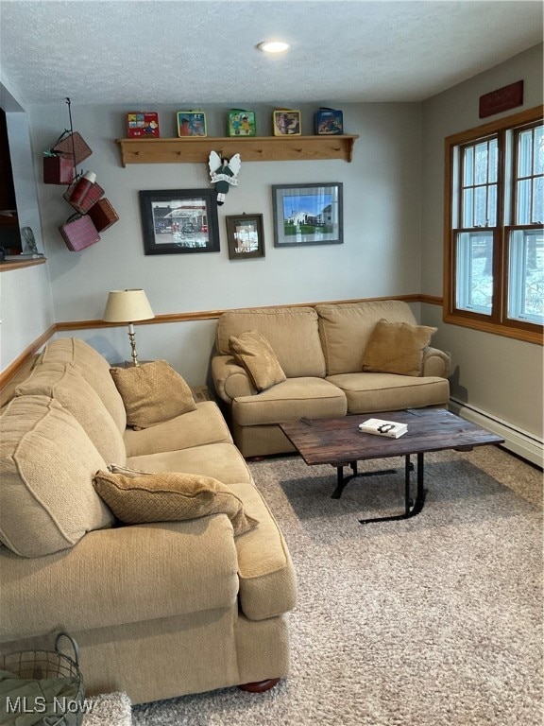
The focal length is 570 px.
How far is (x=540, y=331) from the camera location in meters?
3.45

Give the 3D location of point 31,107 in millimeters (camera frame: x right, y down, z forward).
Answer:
(-1678, -1783, 3980)

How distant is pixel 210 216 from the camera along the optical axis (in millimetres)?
4402

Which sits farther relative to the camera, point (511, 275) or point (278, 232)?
point (278, 232)

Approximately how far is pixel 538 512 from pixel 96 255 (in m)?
3.39

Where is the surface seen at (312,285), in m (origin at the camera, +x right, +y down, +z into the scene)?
(0.33, -0.64, 4.71)

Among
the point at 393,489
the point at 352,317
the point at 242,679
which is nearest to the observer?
the point at 242,679

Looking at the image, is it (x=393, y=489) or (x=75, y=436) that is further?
(x=393, y=489)

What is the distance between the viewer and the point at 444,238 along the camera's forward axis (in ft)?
14.6

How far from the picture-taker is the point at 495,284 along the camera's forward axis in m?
3.89

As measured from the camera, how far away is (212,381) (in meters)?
4.65

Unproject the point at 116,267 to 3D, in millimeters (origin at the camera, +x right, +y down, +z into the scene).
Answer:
(-1178, -727, 4324)

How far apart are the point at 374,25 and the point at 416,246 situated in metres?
2.28

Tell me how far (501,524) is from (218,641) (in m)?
1.70

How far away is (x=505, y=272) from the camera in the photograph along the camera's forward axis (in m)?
3.79

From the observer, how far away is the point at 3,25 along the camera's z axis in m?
2.51

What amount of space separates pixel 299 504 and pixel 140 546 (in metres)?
1.62

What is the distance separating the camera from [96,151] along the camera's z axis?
414 centimetres

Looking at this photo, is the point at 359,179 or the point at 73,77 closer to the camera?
the point at 73,77

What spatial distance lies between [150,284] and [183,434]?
69.1 inches

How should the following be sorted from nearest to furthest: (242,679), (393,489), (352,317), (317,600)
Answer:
(242,679) < (317,600) < (393,489) < (352,317)

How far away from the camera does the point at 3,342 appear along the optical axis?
2.53m

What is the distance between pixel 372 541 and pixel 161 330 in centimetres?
247
